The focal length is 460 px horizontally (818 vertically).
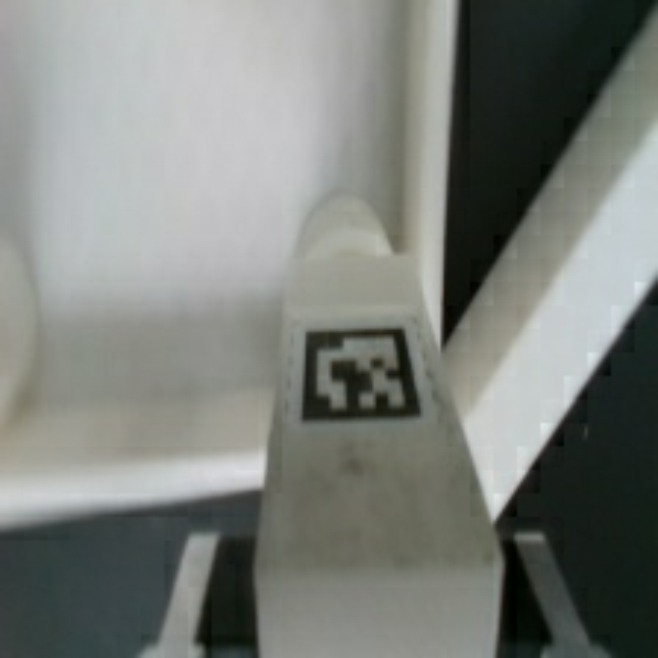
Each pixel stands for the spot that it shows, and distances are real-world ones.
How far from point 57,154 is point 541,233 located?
0.15 meters

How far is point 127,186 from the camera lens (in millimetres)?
143

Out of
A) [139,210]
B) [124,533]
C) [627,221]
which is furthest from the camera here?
[124,533]

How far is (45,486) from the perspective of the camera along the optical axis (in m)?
0.16

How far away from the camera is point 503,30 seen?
14.2cm

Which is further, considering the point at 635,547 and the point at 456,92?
the point at 635,547

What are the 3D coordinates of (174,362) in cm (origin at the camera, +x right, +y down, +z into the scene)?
(-5.3, 0.7, 15.5)

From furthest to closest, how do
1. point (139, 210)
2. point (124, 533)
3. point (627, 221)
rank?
point (124, 533)
point (139, 210)
point (627, 221)

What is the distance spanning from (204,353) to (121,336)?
0.03 meters

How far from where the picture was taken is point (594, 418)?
16.7 cm

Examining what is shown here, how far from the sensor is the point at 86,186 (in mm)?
143

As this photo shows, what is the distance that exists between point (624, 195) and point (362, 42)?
0.07 metres

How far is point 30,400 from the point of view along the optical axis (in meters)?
0.16

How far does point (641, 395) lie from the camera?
0.17 meters

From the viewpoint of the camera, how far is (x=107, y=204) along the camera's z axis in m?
0.14

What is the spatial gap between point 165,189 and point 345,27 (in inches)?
2.42

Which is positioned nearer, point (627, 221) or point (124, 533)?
point (627, 221)

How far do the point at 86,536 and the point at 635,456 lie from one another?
0.655 feet

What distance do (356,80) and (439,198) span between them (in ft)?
0.11

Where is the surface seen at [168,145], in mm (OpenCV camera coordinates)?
(-50, -31, 142)

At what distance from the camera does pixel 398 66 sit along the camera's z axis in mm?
140

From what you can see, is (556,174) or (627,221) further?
(556,174)

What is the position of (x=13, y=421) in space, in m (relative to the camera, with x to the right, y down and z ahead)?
(-0.109, 0.019, 0.158)
